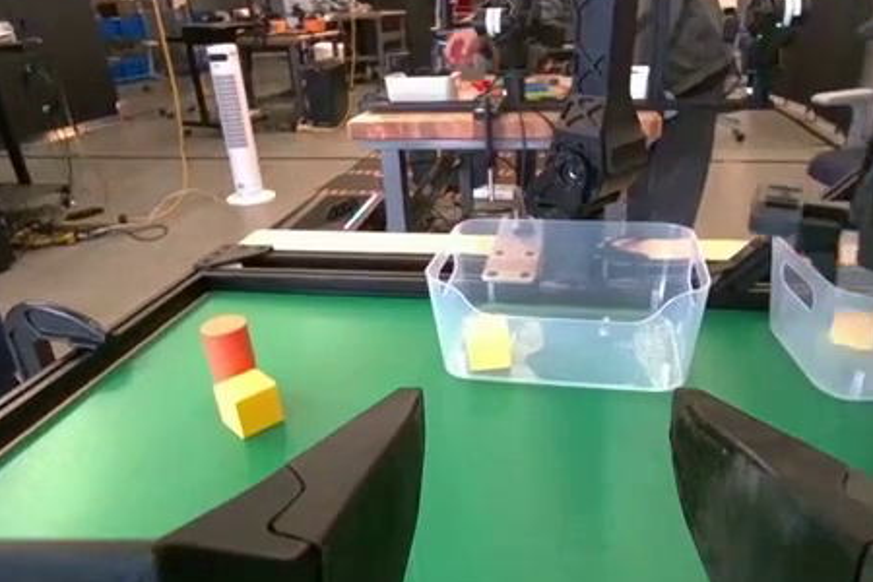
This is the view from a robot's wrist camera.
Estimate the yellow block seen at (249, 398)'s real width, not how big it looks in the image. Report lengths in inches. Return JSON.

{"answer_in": 1.5}

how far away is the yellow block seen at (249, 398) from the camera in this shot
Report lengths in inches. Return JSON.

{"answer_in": 15.7}

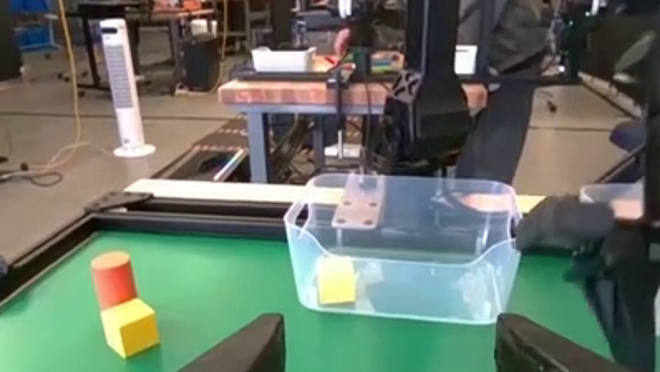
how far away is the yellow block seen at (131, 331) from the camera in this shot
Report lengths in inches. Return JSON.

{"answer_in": 15.8}

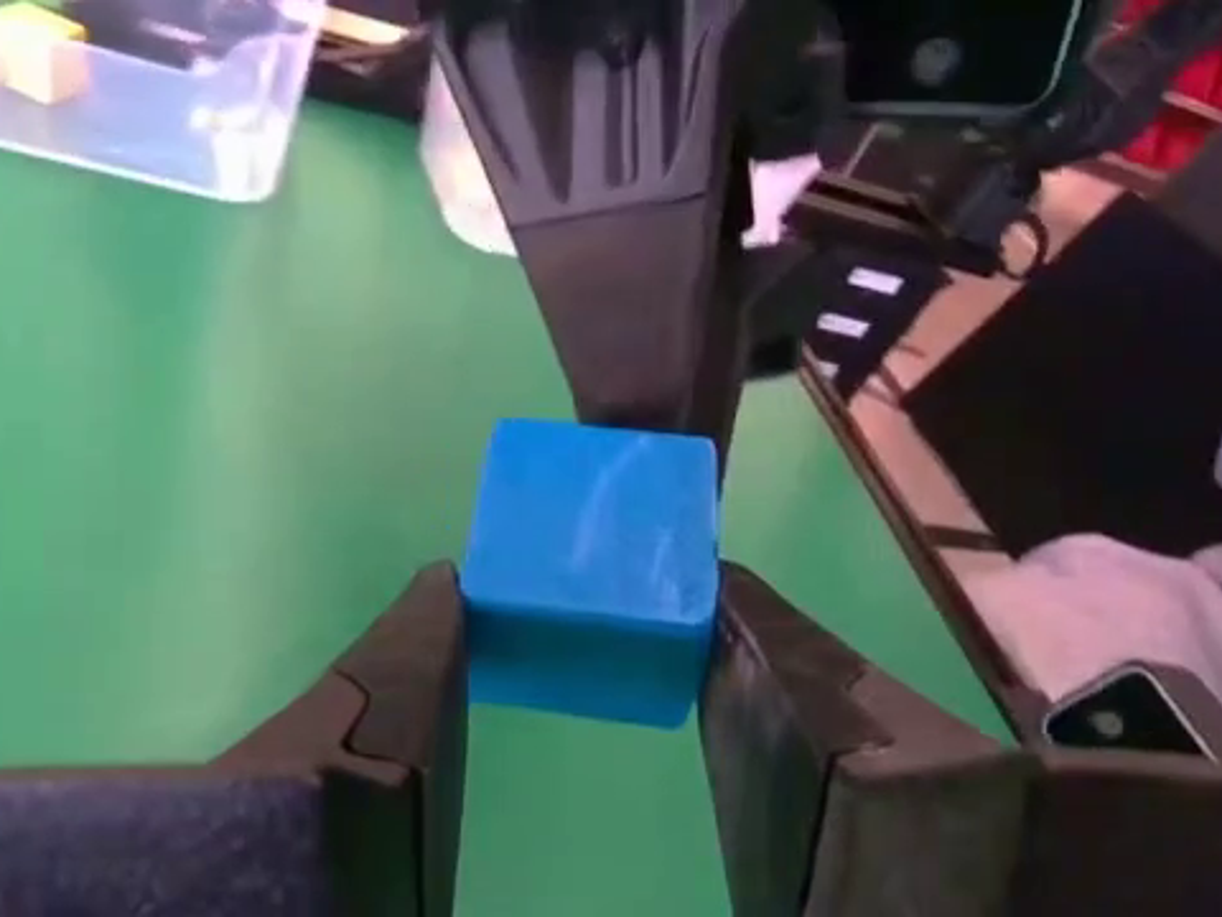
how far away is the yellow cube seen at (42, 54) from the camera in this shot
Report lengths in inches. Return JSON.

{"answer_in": 12.8}

